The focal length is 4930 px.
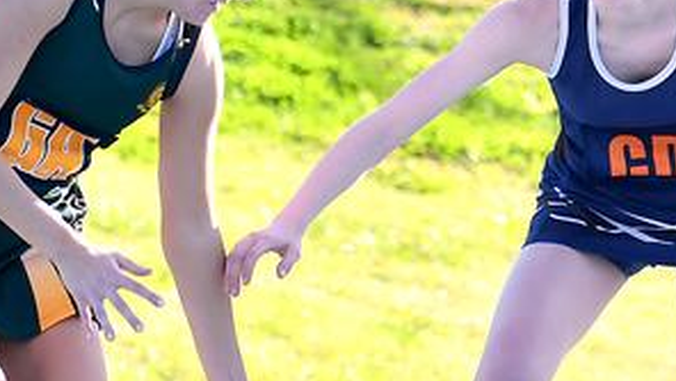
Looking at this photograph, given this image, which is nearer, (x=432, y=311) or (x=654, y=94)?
(x=654, y=94)

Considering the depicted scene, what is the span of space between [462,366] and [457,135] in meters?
4.50

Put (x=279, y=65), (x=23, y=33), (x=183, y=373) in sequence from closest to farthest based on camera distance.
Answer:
(x=23, y=33)
(x=183, y=373)
(x=279, y=65)

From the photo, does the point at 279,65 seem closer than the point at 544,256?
No

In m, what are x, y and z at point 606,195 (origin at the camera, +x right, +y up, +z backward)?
(0.62, -0.01, -11.43)

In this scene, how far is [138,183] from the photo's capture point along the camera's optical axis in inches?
977

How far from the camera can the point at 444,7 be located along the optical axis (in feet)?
94.4

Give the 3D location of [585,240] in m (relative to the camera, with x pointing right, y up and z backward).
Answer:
(0.57, -0.12, -11.42)

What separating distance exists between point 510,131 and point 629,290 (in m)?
2.42

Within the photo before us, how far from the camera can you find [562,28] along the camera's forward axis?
1132 centimetres

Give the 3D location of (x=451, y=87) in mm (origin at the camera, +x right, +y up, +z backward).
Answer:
(258, 234, -11242)

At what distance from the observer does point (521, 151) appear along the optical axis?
26515 millimetres

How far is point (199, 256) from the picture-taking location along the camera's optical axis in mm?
10796

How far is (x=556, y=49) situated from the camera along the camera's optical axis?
1137cm

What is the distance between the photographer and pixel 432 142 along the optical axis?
26640 millimetres

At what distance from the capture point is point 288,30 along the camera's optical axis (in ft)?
92.2

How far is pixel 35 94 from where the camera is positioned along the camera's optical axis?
10.3m

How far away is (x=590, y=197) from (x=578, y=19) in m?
0.43

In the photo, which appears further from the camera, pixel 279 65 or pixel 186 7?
pixel 279 65

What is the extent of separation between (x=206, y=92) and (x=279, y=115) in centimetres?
1615

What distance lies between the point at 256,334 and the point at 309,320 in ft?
1.62

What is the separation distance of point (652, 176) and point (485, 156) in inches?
592

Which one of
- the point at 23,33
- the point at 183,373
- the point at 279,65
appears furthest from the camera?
the point at 279,65
